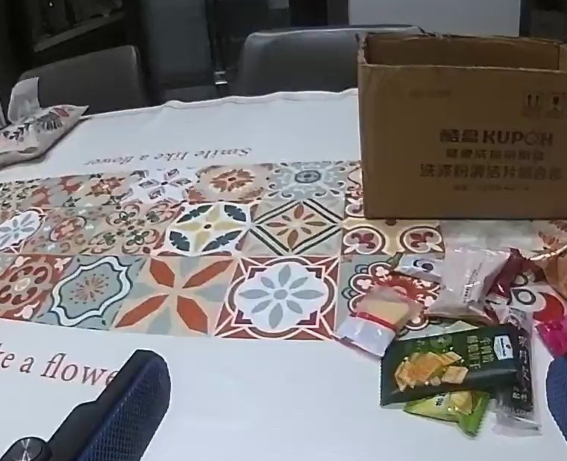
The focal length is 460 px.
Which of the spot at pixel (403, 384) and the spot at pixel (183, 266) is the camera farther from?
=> The spot at pixel (183, 266), it's more distant.
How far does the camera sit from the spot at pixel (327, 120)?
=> I'd say 66.4 centimetres.
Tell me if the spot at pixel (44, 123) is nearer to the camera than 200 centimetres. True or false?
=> True.
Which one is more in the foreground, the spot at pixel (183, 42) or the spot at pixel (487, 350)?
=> Closer: the spot at pixel (487, 350)
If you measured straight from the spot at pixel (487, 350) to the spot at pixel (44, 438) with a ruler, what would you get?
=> About 29.8 centimetres, straight-line.
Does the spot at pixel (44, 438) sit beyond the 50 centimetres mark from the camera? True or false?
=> False.
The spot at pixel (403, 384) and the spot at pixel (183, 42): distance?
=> About 167.2 centimetres, straight-line.
